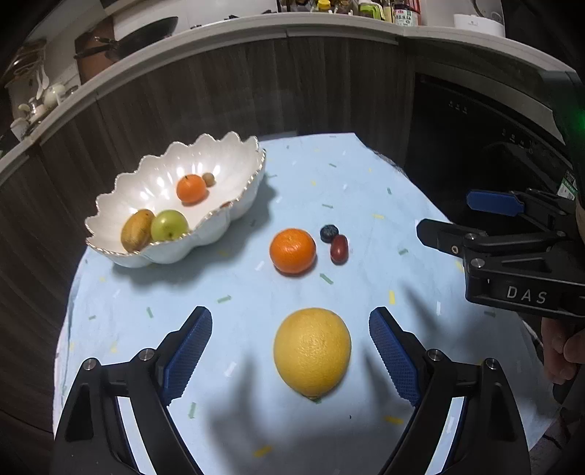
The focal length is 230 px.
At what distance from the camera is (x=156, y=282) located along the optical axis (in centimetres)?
23.0

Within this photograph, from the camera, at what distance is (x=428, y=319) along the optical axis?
0.169 m

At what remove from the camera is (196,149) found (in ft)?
1.185

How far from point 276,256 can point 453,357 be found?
0.189 meters

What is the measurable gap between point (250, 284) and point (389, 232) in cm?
16.5

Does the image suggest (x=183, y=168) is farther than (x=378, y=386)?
Yes

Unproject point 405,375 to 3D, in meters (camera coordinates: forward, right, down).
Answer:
(0.067, 0.044, 0.048)

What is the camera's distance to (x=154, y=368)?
63 millimetres

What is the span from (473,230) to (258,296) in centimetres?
18.4

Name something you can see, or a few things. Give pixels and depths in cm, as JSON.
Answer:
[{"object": "yellow lemon", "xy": [312, 352], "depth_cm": 12.3}, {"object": "small brown fruit", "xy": [208, 178], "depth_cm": 33.3}, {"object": "kiwi", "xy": [137, 231], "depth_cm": 24.0}, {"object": "tangerine", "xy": [191, 188], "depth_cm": 29.6}, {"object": "red date", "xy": [339, 249], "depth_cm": 22.0}, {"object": "green fruit", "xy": [169, 224], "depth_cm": 22.8}]

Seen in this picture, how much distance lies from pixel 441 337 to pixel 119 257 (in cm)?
31.7

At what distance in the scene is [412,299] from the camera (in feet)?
0.607

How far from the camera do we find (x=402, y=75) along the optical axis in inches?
19.87

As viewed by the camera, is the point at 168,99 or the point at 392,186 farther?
the point at 168,99

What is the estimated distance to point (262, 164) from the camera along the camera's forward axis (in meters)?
0.261

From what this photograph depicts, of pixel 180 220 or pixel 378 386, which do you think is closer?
pixel 378 386

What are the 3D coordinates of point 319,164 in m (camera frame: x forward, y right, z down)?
(0.364, 0.050, -0.143)

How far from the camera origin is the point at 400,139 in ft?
2.213
